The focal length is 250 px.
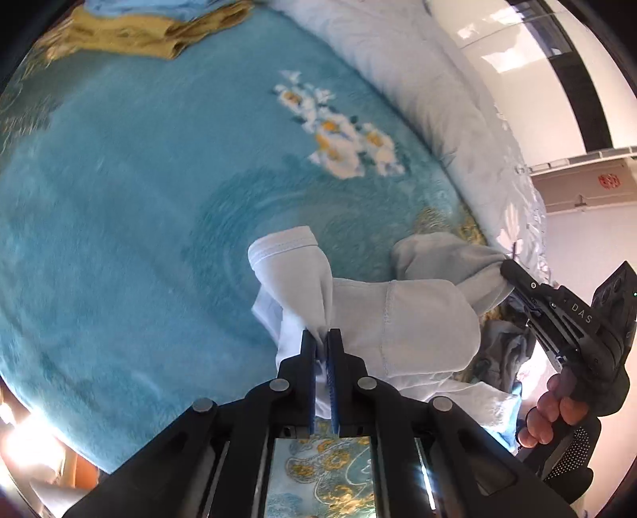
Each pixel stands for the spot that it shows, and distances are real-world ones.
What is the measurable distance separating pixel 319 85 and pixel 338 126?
0.261ft

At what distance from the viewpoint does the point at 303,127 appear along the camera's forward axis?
258 mm

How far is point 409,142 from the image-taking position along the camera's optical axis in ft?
1.166

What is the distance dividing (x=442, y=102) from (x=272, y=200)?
1.363ft

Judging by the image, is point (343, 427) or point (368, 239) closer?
point (343, 427)

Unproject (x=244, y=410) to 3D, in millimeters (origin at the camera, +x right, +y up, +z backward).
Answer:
(-23, -42, -65)

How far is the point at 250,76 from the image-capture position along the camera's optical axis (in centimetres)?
22.6

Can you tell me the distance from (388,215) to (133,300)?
0.991 feet

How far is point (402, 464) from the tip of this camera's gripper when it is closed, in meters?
0.089

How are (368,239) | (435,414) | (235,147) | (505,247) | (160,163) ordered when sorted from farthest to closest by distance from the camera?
(505,247)
(368,239)
(235,147)
(160,163)
(435,414)

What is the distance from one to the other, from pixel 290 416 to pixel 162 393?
16.5 cm

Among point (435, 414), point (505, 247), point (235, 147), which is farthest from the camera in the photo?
point (505, 247)

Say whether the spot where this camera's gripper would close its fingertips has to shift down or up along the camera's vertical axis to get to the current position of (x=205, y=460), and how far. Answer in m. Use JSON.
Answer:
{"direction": "down", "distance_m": 0.017}

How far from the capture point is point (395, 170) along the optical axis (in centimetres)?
32.6

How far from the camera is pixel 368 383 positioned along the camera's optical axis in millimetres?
79

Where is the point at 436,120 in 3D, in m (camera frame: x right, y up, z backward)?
(0.215, 0.279, -0.340)

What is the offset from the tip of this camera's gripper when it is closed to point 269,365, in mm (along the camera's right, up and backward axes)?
(-44, -50, -82)

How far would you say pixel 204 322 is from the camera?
7.44 inches

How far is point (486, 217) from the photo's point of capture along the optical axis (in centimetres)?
41.2

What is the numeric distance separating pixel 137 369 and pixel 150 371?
0.040 ft

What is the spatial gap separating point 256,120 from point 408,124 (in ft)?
0.949

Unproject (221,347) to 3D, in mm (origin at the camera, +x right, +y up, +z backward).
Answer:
(-82, -63, -194)

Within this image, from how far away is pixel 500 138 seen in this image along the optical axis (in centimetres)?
65.8

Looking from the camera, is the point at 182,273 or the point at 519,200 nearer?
the point at 182,273

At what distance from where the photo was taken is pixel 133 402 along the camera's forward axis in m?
0.147

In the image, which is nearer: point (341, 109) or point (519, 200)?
point (341, 109)

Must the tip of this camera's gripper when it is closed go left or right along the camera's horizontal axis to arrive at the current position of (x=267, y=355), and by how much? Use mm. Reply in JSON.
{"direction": "left", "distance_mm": 46}
